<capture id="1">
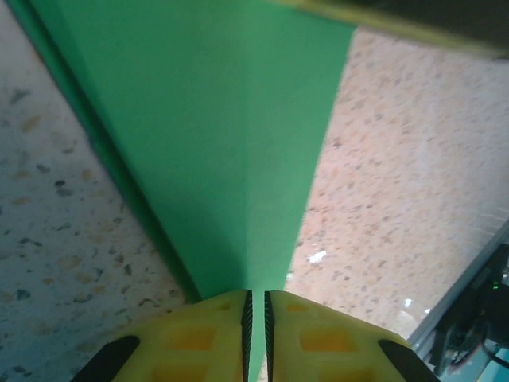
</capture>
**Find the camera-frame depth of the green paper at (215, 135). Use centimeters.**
8.2 cm

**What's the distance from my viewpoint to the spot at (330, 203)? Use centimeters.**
12.4 cm

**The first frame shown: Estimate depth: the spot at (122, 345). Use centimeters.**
6.1 cm

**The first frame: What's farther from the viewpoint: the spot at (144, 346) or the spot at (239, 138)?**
The spot at (239, 138)

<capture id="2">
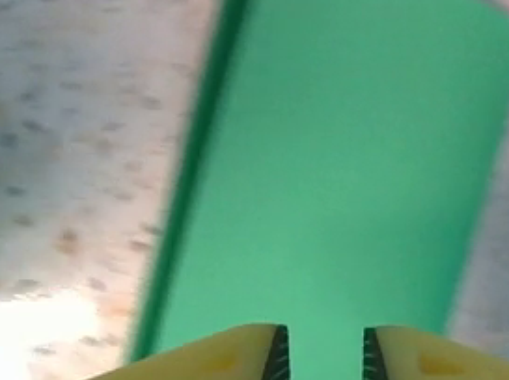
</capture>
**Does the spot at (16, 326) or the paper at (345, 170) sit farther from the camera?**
The paper at (345, 170)

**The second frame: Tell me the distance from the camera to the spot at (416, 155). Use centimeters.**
16.6 cm

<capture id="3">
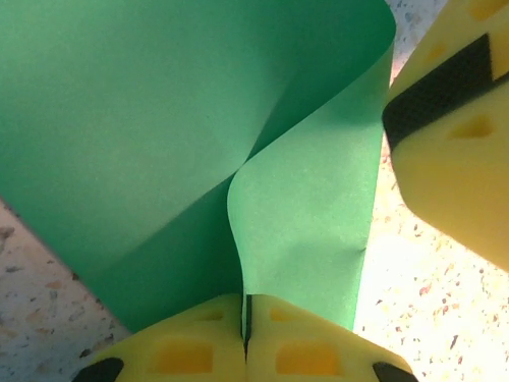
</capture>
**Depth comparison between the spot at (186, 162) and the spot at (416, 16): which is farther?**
The spot at (416, 16)

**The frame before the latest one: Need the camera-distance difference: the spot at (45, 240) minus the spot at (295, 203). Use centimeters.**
-3.2 cm

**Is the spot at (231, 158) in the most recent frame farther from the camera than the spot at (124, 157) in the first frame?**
Yep

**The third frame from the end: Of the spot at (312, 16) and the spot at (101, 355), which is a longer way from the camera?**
The spot at (312, 16)

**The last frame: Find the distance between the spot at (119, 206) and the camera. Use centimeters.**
8.0 cm

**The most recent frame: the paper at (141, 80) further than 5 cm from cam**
Yep

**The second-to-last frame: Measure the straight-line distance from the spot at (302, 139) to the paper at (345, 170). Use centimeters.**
1.5 cm

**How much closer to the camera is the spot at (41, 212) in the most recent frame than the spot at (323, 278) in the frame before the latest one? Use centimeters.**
8.4 cm

